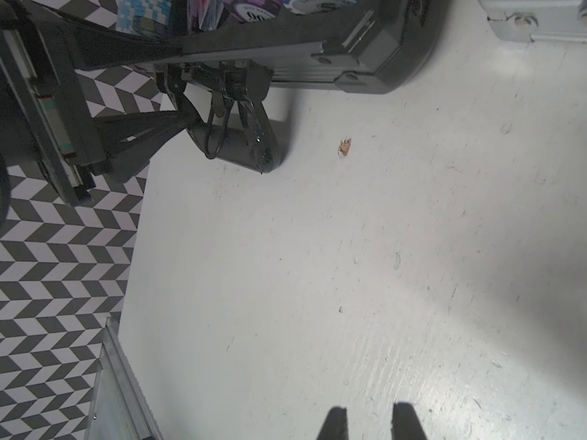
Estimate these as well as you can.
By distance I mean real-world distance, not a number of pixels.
Distance, the point at [289, 295] to the point at [521, 296]? Roughly is fine. Tell me briefly.
Answer: Looks like 139 millimeters.
Distance, the point at [53, 431] to the point at [113, 302]? Roughly is fine. Tell me briefly.
Answer: Looks like 213 millimeters.
Distance, the point at [74, 91] to the point at [98, 435]? Roughly is fine. Tell me briefly.
Answer: Looks like 481 millimeters.
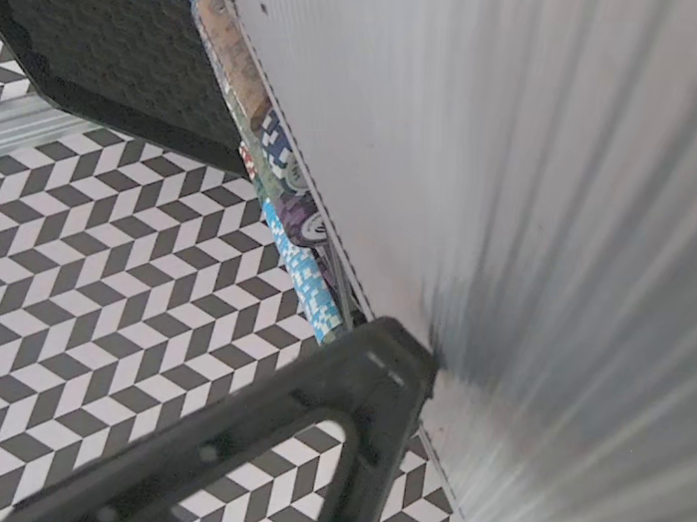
Distance, the point at [126, 15] to the point at [198, 371]? Roughly is fine. Tell me briefly.
Answer: Looks like 327 millimeters.
Distance, the point at [23, 321] to the point at [146, 88]? Roughly is fine. Tell me briefly.
Answer: Looks like 257 millimeters.
Distance, the point at [130, 171] to the point at [48, 472]? Roughly is fine. Tell me briefly.
Answer: Looks like 275 millimeters.
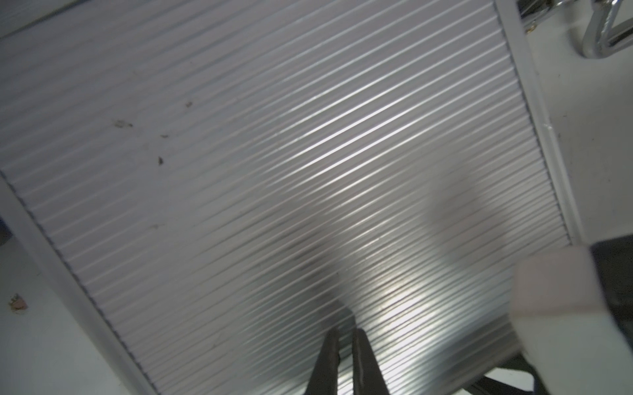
Distance, the point at [97, 300] to the point at [212, 219]? Roughly is fine. Tell me briefly.
Answer: Looks like 55 millimeters.
Distance, the point at [106, 25] to the point at [516, 53]? Roughly is fine. Tell me briefly.
Answer: Looks like 158 millimeters.
Distance, the point at [196, 288] to the point at [153, 102]? Roughly is fine. Tell me briefly.
Answer: Looks like 70 millimeters.
